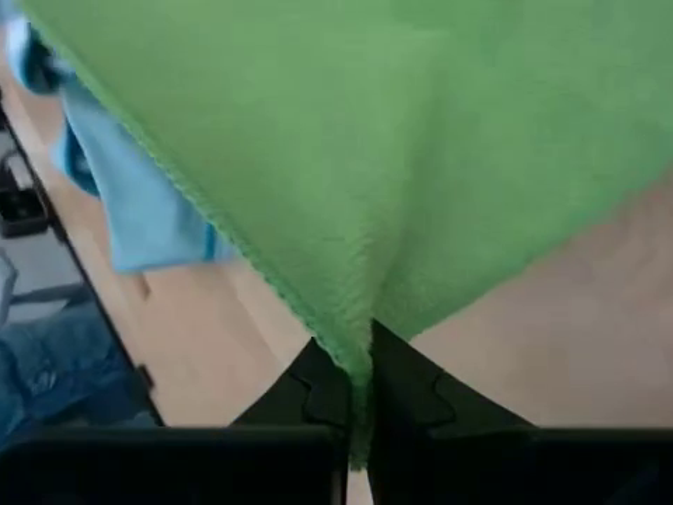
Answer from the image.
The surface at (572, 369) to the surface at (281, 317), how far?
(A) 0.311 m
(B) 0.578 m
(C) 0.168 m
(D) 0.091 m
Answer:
C
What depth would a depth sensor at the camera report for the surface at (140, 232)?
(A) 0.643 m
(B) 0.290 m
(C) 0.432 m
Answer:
B
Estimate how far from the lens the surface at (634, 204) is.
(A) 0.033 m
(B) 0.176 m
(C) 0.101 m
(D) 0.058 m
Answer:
B
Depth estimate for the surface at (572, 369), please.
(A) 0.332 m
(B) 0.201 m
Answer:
B
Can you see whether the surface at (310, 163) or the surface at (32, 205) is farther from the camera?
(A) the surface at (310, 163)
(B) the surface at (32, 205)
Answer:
B
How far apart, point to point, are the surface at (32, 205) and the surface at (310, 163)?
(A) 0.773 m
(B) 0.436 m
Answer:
B
